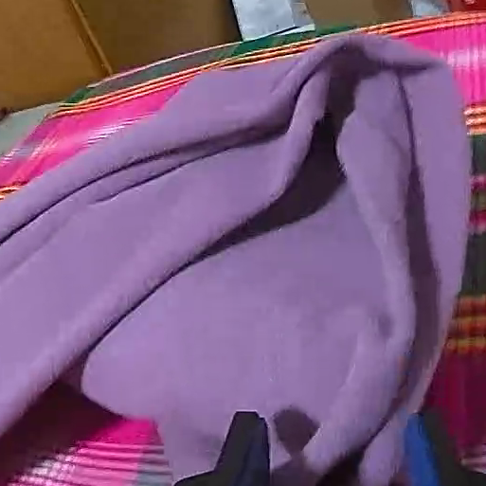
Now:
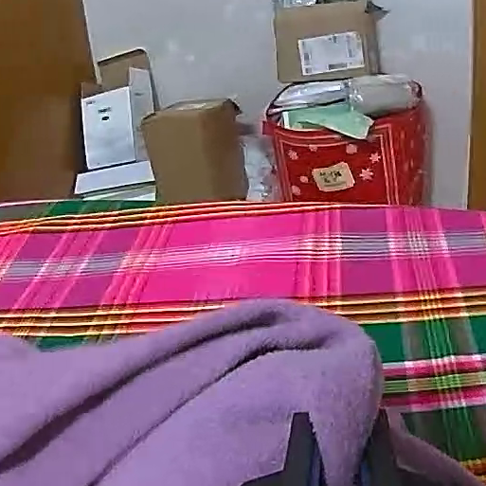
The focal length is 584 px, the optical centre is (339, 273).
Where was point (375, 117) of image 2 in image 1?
out of view
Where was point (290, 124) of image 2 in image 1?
out of view
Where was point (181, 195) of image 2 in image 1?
hidden
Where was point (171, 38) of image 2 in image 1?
out of view
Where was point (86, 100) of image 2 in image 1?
out of view
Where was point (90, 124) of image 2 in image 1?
out of view
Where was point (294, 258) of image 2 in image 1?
out of view
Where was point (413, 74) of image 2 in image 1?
out of view
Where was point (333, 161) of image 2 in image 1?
out of view
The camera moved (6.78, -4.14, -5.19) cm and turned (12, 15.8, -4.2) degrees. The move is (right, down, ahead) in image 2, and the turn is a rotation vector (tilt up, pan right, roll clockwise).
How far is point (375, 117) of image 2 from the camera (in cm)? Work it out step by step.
In image 1: out of view, so can't triangulate
Depth by eye ≈ 106.5 cm
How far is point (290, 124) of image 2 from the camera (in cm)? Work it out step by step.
In image 1: out of view, so can't triangulate
Depth by eye ≈ 109.0 cm
